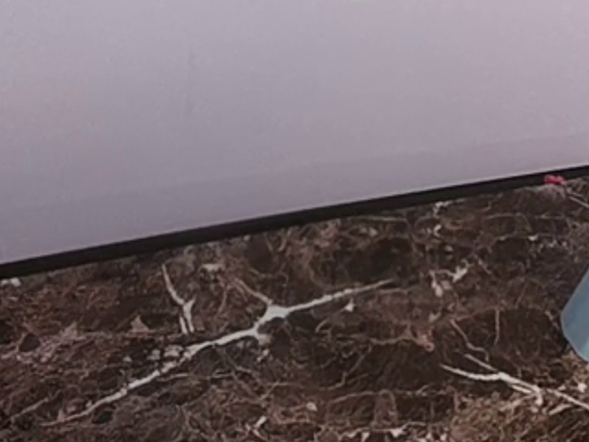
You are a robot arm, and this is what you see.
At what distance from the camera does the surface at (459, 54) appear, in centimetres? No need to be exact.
I'd estimate 52 cm.
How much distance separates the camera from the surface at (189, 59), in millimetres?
Around 444 mm.
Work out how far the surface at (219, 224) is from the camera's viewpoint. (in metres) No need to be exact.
That's 0.56 m.
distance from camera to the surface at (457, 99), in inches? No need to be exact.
22 in or so.
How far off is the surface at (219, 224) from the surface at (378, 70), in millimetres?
Best guess: 194 mm.
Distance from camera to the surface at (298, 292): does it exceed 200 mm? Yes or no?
Yes
